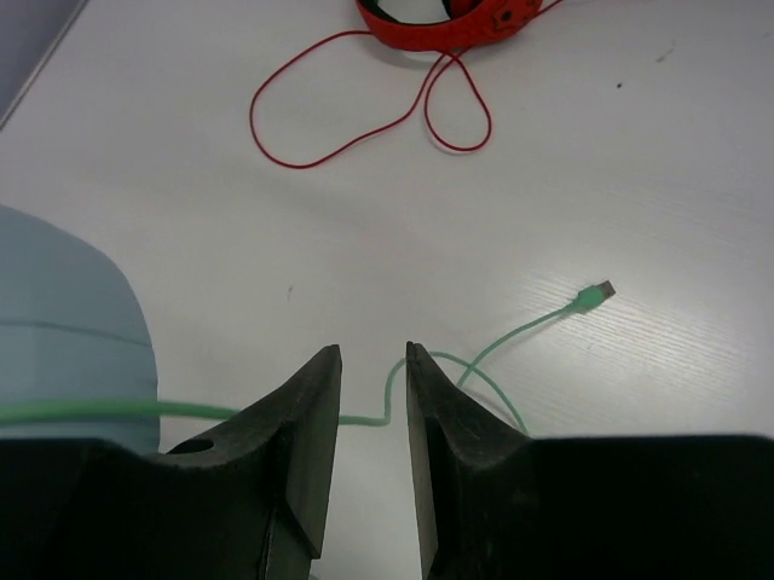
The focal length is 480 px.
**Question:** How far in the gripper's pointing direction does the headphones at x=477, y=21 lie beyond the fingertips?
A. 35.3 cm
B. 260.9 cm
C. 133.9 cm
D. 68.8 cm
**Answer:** A.

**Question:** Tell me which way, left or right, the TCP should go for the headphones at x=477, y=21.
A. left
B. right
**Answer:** B.

